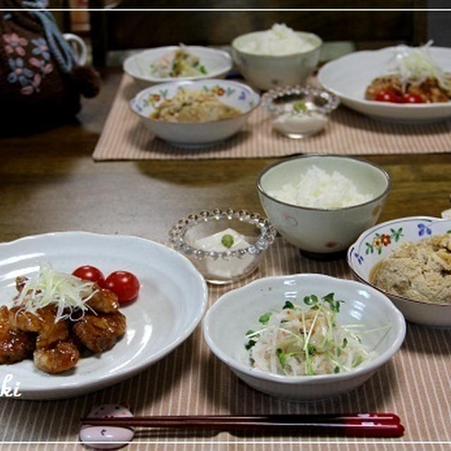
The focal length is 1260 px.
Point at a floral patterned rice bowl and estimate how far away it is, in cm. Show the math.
Location: (196, 129)
Opposite edges: (134, 112), (258, 105)
Size in the image = sqrt((258 - 134)^2 + (112 - 105)^2) = 124 px
Real size ≈ 14.6 cm
Distance = focal length * real size / size in the image = 1260 * 14.6 / 124 = 148.4 cm
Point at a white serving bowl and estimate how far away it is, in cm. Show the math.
Location: (293, 288)
Opposite edges: (204, 330), (404, 330)
Size in the image = 404 - 204 = 200 px
Real size ≈ 15.6 cm
Distance = focal length * real size / size in the image = 1260 * 15.6 / 200 = 98.3 cm
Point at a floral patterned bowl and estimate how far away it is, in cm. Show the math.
Location: (317, 220)
Opposite edges: (263, 207), (385, 200)
Size in the image = sqrt((385 - 263)^2 + (207 - 200)^2) = 122 px
Real size ≈ 10.8 cm
Distance = focal length * real size / size in the image = 1260 * 10.8 / 122 = 111.5 cm
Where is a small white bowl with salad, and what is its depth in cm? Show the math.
Location: (304, 335)
Opposite edges: (204, 333), (404, 335)
Size in the image = sqrt((404 - 204)^2 + (335 - 333)^2) = 200 px
Real size ≈ 15.2 cm
Distance = focal length * real size / size in the image = 1260 * 15.2 / 200 = 95.8 cm
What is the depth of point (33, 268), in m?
1.10
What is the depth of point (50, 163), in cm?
140.3
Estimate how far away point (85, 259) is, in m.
1.11
